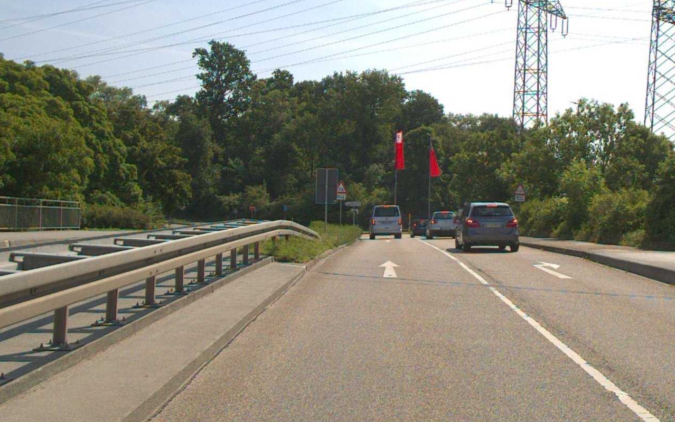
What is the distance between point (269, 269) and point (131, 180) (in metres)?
43.8

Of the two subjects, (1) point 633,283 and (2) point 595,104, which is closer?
(1) point 633,283

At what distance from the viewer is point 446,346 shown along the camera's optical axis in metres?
8.89

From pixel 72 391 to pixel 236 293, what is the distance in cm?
633

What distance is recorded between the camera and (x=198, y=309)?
34.7 feet

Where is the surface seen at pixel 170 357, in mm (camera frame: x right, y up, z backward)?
(-1415, -1193, -7469)

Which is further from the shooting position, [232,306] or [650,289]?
[650,289]

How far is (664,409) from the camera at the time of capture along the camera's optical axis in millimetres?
6218

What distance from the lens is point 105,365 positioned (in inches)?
279

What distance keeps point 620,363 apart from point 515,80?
6747 cm

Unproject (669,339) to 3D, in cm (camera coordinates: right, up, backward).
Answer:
(373, -139, -934)

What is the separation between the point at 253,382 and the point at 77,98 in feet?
171

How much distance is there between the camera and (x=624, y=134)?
55.1 meters

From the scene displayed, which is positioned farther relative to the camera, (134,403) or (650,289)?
(650,289)

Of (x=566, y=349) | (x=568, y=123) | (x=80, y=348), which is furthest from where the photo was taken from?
(x=568, y=123)

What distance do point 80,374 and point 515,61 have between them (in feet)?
230

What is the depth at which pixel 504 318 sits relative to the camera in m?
11.2

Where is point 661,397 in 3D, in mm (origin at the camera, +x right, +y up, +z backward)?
(2522, -1389, -6502)

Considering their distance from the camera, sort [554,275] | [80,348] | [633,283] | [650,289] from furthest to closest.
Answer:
[554,275], [633,283], [650,289], [80,348]

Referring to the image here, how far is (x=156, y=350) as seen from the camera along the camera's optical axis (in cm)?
781

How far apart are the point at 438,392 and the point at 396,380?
20.4 inches

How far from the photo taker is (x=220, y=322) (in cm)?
956

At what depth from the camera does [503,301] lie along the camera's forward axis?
12816mm
